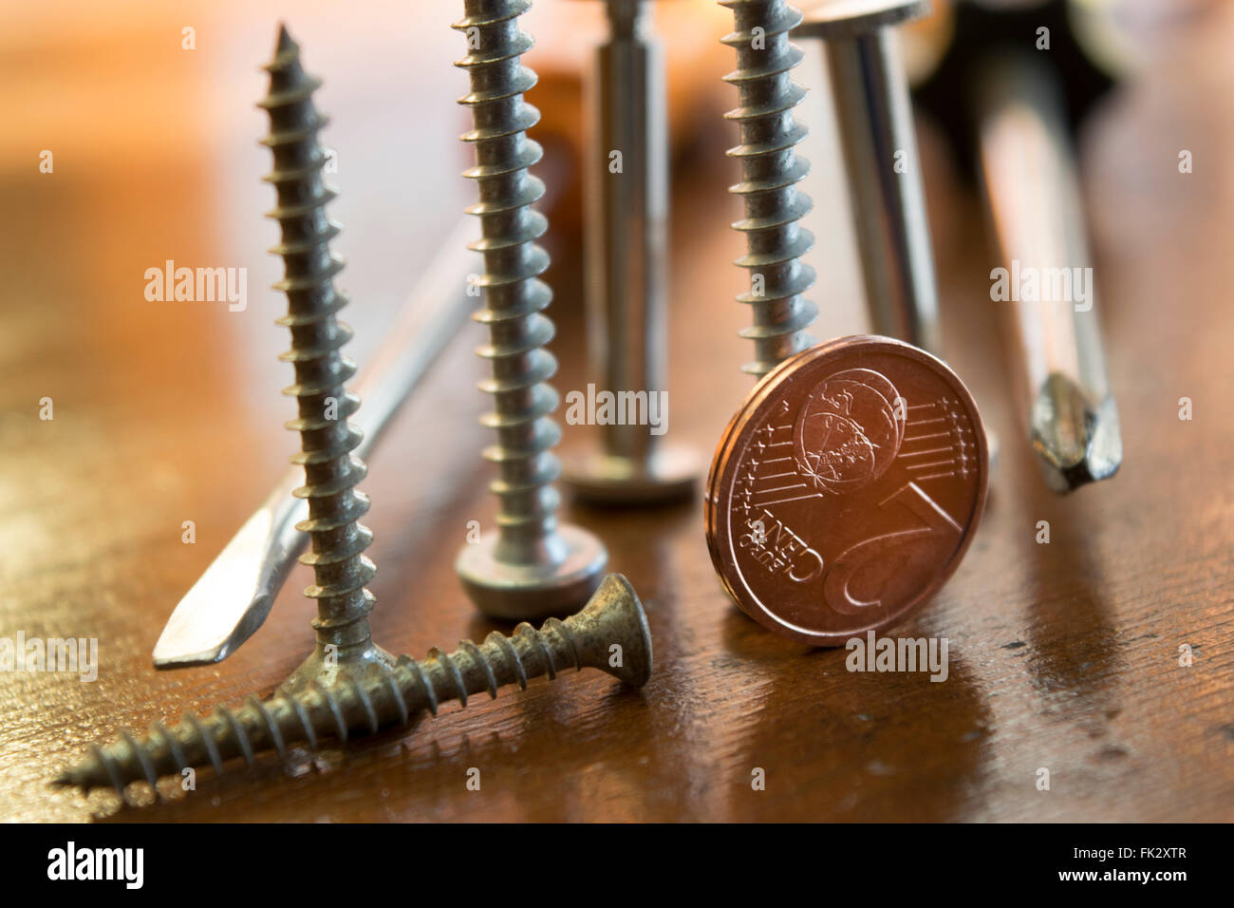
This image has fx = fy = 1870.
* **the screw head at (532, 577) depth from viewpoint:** 0.120 meters
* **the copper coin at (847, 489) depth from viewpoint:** 0.111 meters
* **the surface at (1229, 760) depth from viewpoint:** 0.101 meters
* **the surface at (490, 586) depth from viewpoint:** 0.120 meters
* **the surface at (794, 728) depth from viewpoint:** 0.106 meters
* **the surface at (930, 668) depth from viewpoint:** 0.111 meters
